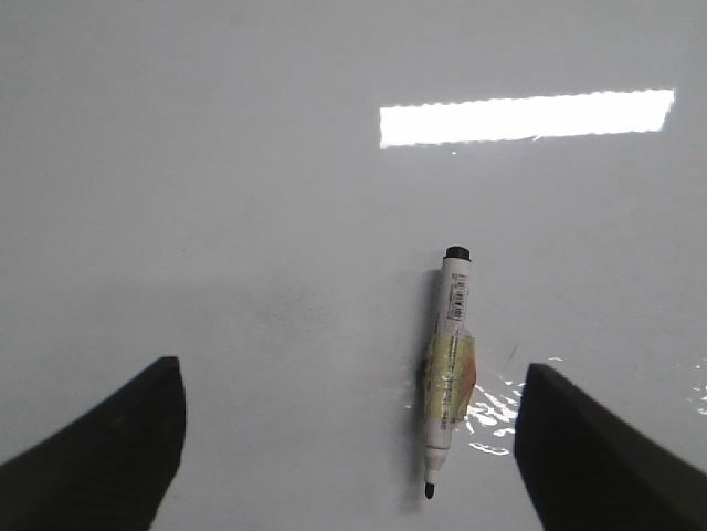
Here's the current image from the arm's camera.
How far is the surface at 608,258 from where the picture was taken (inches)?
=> About 13.0 inches
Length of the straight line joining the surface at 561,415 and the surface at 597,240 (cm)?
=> About 26.6 centimetres
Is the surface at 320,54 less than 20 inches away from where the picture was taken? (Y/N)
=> Y
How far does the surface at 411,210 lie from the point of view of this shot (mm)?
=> About 334 millimetres
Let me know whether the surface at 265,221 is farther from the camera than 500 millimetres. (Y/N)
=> N
